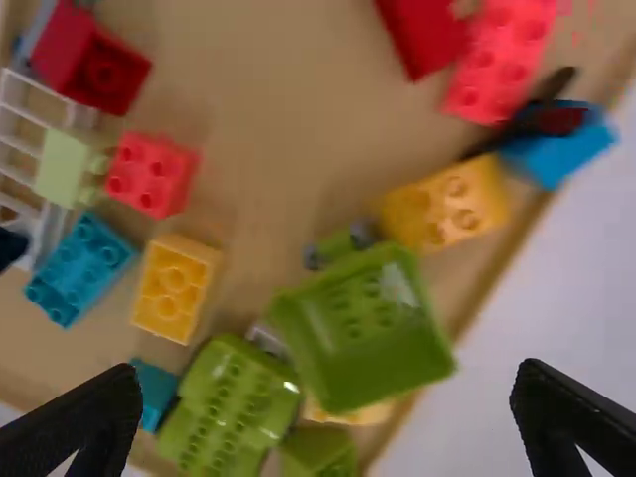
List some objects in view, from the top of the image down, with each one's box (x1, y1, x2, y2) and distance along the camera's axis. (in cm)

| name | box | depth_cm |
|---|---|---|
| red toy block | [31, 0, 152, 116] | 16.2 |
| red toy block | [444, 0, 559, 125] | 16.5 |
| red toy block | [376, 0, 468, 80] | 14.5 |
| black plastic part | [459, 67, 578, 162] | 16.7 |
| white plastic grid | [0, 68, 98, 271] | 20.3 |
| blue toy block | [499, 100, 616, 191] | 15.2 |
| green toy block | [34, 129, 113, 209] | 17.4 |
| red toy block | [106, 133, 200, 219] | 18.0 |
| yellow toy block | [379, 154, 510, 254] | 17.0 |
| blue toy block | [24, 213, 138, 328] | 19.9 |
| black plastic part | [0, 227, 29, 273] | 19.1 |
| yellow toy block | [132, 234, 221, 345] | 19.4 |
| green toy block | [267, 242, 455, 414] | 18.1 |
| green toy block | [158, 335, 301, 477] | 19.9 |
| blue toy block | [130, 358, 179, 433] | 22.3 |
| yellow toy block | [303, 396, 396, 426] | 20.5 |
| green toy block | [280, 427, 359, 477] | 21.7 |

